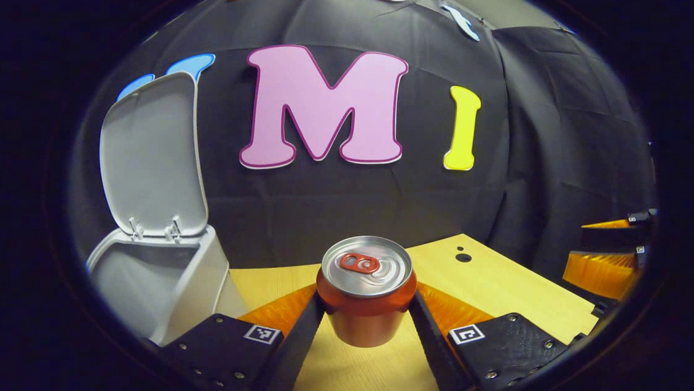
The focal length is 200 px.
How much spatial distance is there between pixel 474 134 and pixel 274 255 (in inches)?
28.45

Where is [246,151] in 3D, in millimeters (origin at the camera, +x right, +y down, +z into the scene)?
(-209, -102, 361)

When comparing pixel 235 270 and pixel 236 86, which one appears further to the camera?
pixel 235 270

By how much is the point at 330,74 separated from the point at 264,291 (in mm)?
596

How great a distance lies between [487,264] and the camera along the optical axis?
0.47m

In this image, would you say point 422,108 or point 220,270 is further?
point 422,108

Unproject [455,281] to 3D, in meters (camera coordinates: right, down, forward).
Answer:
(0.288, 0.266, 0.426)

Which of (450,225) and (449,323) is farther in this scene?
(450,225)

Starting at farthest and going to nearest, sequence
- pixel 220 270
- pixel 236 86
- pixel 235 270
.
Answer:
pixel 235 270
pixel 236 86
pixel 220 270

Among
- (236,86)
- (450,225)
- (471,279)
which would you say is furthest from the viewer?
(450,225)

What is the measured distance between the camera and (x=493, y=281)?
0.39 meters

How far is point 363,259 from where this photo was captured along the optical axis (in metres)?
0.11

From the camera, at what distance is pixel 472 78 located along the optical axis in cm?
42.7

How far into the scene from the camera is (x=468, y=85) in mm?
433

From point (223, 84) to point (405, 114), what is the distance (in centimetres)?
42.7

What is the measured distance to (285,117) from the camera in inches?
14.11

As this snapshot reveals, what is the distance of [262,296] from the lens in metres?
0.40

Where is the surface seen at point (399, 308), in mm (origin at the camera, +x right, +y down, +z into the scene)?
(30, 77, 97)

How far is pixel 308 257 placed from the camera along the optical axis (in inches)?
20.37

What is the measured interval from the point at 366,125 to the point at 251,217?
35.6 cm

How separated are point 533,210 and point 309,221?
887 millimetres

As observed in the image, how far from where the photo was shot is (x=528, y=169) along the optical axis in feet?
1.78

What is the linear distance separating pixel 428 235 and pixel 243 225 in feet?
1.84
